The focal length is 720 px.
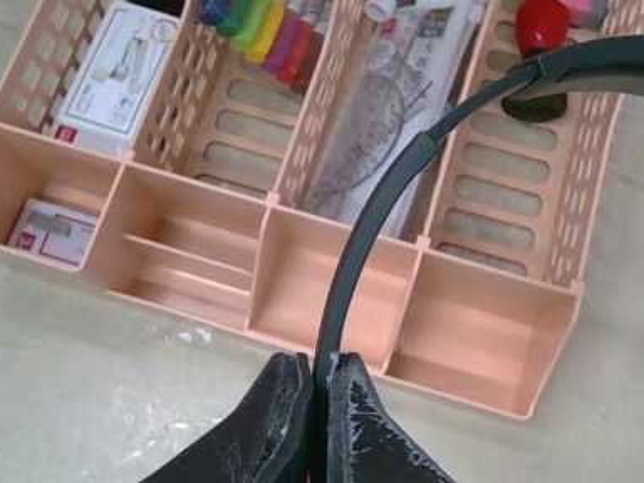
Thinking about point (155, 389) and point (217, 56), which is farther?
point (217, 56)

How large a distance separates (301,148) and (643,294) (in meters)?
0.232

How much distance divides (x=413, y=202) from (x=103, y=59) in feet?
0.690

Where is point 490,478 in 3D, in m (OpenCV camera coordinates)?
(0.099, 0.138, 0.414)

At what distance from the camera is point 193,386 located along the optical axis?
1.425ft

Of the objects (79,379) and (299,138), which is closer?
(299,138)

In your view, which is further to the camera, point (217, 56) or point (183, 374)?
point (217, 56)

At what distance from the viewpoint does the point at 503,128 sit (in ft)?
1.547

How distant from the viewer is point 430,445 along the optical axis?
1.378 ft

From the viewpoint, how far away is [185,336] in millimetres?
443

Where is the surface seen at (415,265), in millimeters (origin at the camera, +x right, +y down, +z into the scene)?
(47, 12, 360)

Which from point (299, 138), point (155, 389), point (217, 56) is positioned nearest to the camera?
point (299, 138)

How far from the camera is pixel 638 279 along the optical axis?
443 mm

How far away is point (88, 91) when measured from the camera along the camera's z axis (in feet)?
1.457

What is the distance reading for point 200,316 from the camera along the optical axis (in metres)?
0.422

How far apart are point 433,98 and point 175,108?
15.4cm

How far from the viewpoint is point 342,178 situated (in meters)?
0.446

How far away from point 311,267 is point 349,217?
0.037 meters

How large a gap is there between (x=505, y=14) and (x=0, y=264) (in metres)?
0.370

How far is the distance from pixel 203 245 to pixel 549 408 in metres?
0.231

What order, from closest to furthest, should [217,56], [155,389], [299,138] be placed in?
[299,138], [155,389], [217,56]

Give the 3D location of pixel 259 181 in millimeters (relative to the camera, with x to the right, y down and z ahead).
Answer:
(-40, -38, 467)

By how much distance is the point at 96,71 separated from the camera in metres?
0.448
